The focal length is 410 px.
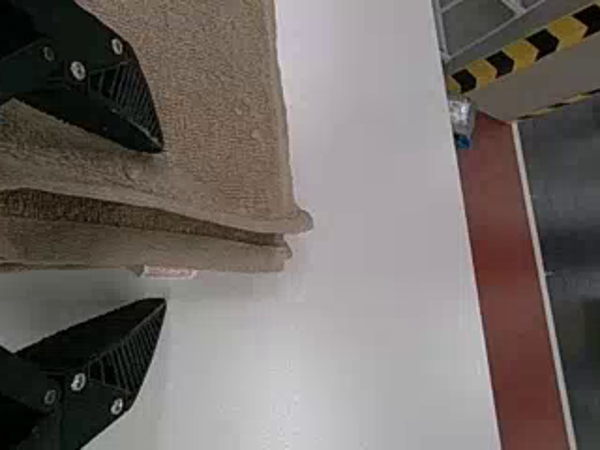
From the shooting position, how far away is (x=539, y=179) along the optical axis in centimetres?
284.0

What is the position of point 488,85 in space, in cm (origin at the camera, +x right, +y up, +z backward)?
(95.6, 71.0, -202.0)

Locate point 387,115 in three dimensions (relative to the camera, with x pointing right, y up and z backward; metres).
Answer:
(0.074, 0.093, -0.343)

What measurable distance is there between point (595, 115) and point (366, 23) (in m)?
5.113

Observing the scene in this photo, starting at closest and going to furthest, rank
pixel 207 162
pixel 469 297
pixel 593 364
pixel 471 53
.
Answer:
pixel 207 162
pixel 469 297
pixel 471 53
pixel 593 364

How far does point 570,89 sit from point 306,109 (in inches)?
95.94

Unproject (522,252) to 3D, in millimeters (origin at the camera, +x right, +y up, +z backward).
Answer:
(1369, -167, -2452)

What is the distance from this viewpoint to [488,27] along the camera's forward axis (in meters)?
1.863

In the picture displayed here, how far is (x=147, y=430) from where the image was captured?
0.632ft

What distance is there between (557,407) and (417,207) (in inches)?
108.45

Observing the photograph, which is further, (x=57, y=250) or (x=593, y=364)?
(x=593, y=364)

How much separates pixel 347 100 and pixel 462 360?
24.4cm

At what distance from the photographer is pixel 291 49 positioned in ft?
0.938

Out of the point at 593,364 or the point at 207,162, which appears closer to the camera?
the point at 207,162

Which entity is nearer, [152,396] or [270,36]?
[152,396]

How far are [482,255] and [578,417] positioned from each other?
1.399m

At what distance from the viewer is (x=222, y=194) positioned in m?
0.220

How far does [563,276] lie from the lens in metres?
2.796

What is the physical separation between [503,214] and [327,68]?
2389mm

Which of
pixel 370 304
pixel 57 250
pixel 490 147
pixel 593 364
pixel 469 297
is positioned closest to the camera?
pixel 57 250

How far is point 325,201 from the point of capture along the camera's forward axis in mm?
286

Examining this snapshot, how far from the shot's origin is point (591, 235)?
3395mm

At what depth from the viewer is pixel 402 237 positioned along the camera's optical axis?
330 millimetres
